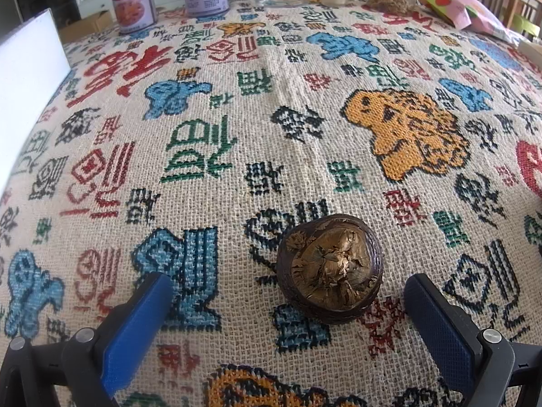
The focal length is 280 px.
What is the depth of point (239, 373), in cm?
9.1
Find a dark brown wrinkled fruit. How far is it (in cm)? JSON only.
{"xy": [331, 257], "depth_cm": 8.9}
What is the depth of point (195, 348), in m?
0.096
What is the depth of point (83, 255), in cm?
11.8
